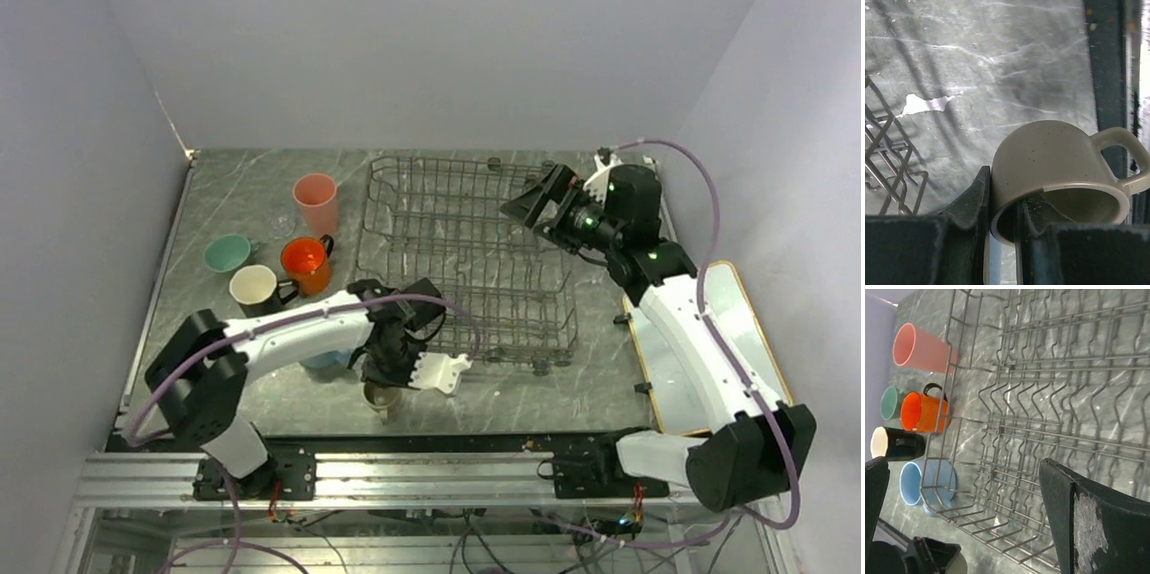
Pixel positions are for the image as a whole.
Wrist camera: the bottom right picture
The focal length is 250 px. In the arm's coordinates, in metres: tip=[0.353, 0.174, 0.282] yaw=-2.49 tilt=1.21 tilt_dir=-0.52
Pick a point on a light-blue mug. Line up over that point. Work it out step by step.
Light-blue mug: pixel (927, 483)
Where the gripper would land: (1116, 466)
Gap right in the image: about -0.324 m
Gap up in the image: about -0.031 m
Image right, in the arm's axes = (cos(yaw), sin(yaw)) = (cos(-2.49), sin(-2.49)) = (-0.795, -0.606)
Image up, in the arm's axes = (-sin(yaw), cos(yaw)) = (0.606, -0.795)
Move = gap right * image right + gap up * image up = -0.324 * (-0.795, -0.606) + (-0.031) * (0.606, -0.795) = (0.239, 0.221) m
Goal = tip + move = (0.353, 0.174) + (0.239, 0.221) = (0.592, 0.395) m
Length of the move = sqrt(0.239^2 + 0.221^2) = 0.326 m
Lined up already (within 0.02 m)? 0.326 >= 0.02, so no
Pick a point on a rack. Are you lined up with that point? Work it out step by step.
Rack: pixel (1065, 395)
Where the gripper would land: (1116, 466)
Gap right in the image: about -0.063 m
Gap up in the image: about 0.111 m
Image right, in the arm's axes = (cos(yaw), sin(yaw)) = (cos(-2.49), sin(-2.49)) = (-0.795, -0.606)
Image up, in the arm's axes = (-sin(yaw), cos(yaw)) = (0.606, -0.795)
Move = gap right * image right + gap up * image up = -0.063 * (-0.795, -0.606) + 0.111 * (0.606, -0.795) = (0.117, -0.050) m
Goal = tip + move = (0.353, 0.174) + (0.117, -0.050) = (0.470, 0.124) m
Length of the move = sqrt(0.117^2 + (-0.050)^2) = 0.127 m
Lined up (within 0.02 m)? 0.127 >= 0.02, so no
